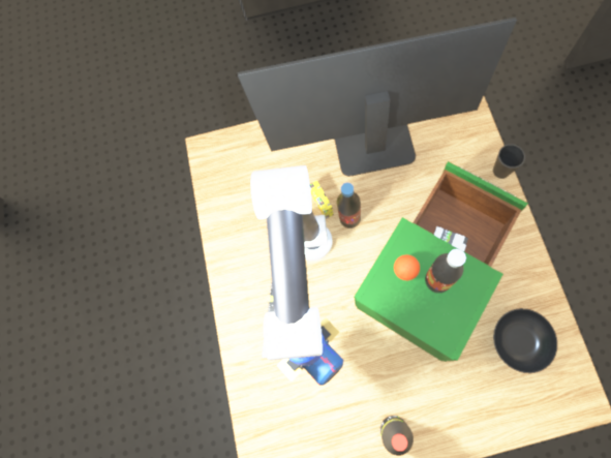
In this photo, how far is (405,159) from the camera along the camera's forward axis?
4.349 ft

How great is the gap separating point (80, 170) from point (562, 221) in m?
2.188

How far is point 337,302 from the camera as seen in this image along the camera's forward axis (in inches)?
49.14

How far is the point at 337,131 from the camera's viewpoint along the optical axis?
4.082ft

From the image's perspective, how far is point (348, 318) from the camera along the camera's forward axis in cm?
123.3

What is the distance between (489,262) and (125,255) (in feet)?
5.255

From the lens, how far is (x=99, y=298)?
6.887ft

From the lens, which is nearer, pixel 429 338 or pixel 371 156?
pixel 429 338

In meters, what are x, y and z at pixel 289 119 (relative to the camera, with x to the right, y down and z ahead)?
(-0.036, -0.266, 1.146)

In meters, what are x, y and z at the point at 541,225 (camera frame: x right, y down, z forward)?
(1.006, -0.013, 1.950)

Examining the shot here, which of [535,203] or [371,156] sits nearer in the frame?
[371,156]

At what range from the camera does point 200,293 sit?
2051 mm

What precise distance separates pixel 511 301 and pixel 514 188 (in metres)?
0.313

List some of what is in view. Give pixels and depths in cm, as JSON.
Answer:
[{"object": "bottle", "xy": [445, 271], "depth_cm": 89.2}, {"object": "box", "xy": [321, 200], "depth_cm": 125.7}, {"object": "cup", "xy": [509, 158], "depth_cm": 126.2}, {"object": "ball", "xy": [406, 267], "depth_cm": 101.7}]

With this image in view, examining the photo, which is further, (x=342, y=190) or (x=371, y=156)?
(x=371, y=156)

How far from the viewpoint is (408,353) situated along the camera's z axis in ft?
3.906

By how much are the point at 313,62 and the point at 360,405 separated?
81.2 centimetres

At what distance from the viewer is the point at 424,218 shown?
4.143 feet
